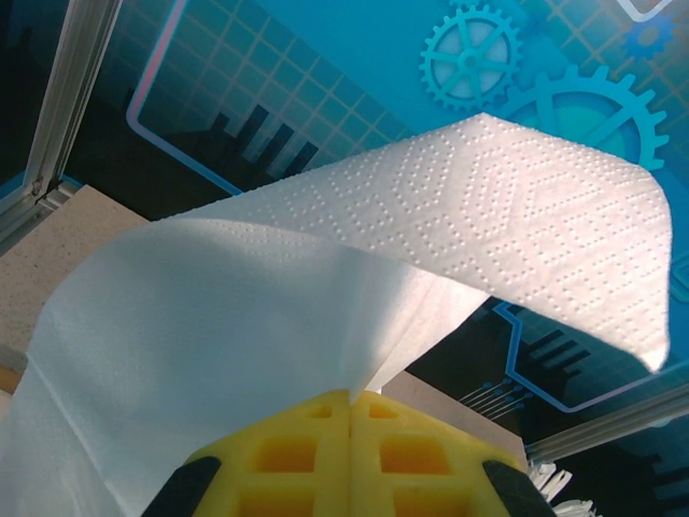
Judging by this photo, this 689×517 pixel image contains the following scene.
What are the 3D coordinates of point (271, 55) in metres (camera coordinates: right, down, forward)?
(-0.095, -0.264, 0.543)

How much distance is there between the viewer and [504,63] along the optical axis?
526 millimetres

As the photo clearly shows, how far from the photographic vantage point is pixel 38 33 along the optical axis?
47.3 centimetres

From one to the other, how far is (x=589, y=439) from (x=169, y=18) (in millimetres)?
1149

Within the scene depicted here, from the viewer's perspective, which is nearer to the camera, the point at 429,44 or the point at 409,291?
the point at 409,291

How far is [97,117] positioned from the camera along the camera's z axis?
2.030 feet

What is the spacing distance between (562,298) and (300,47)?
54.7 cm

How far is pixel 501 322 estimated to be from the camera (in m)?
0.803

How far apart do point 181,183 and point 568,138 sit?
58.6cm

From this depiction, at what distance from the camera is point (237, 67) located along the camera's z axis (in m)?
0.556

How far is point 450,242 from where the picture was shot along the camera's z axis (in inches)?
2.90

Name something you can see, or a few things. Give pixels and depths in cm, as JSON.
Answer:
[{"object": "white napkin", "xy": [431, 215], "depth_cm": 7.6}, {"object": "blue back wall", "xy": [323, 65], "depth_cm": 54.5}, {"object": "white paper sheet", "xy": [431, 237], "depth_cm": 7.4}]

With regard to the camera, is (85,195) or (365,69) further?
(85,195)

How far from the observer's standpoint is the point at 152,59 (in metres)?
0.559

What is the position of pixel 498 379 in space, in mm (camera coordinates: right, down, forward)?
(336, 265, 908)

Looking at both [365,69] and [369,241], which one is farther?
[365,69]

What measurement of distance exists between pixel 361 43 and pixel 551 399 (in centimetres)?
83.9

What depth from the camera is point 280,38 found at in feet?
1.737
